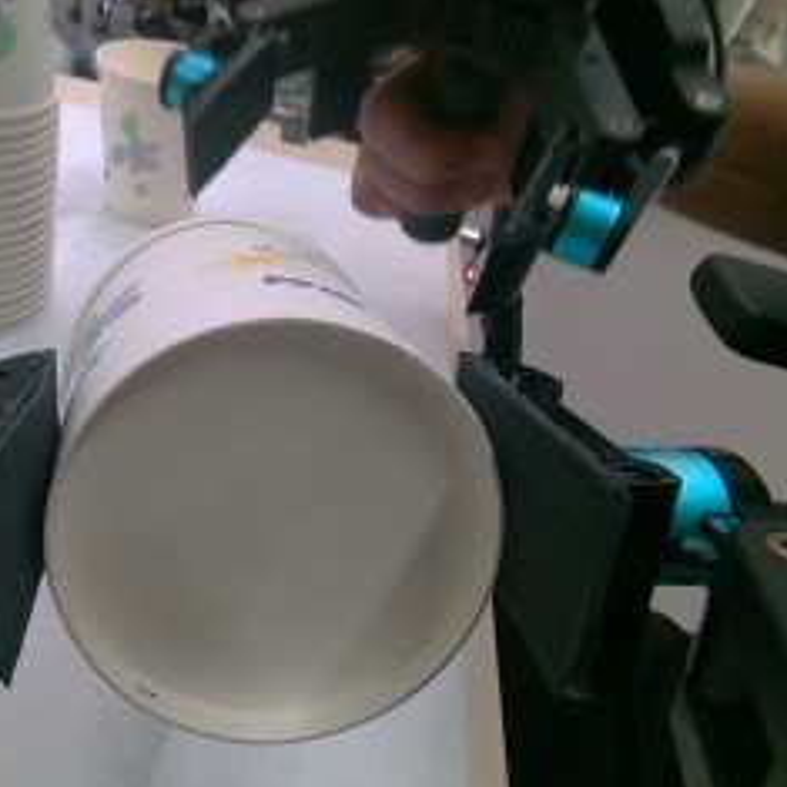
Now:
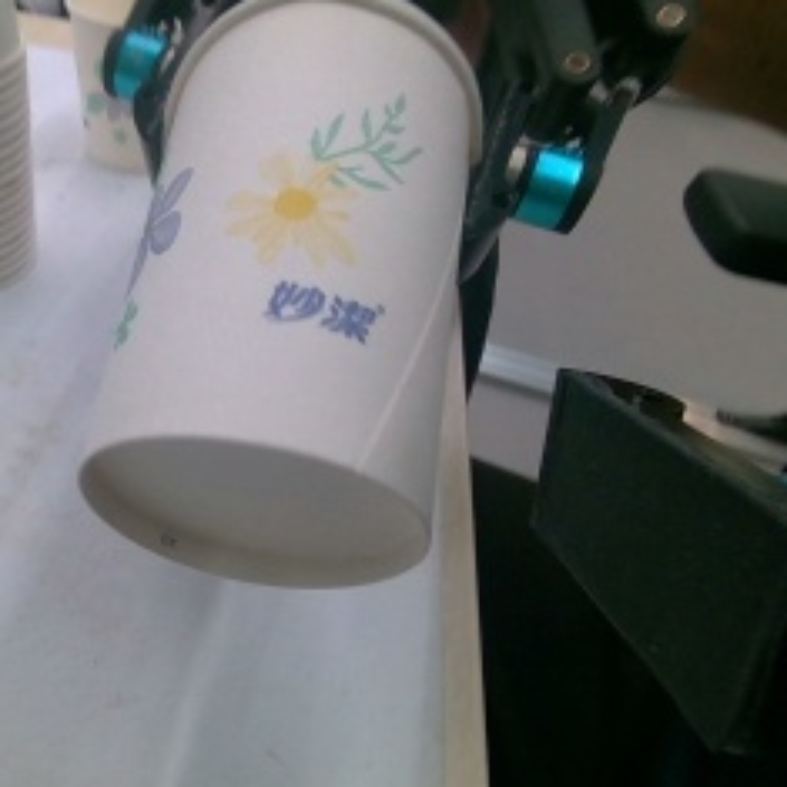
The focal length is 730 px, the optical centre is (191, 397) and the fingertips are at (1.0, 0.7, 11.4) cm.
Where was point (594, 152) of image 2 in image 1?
[631, 202]
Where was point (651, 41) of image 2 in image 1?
[691, 120]
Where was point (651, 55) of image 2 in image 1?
[690, 132]
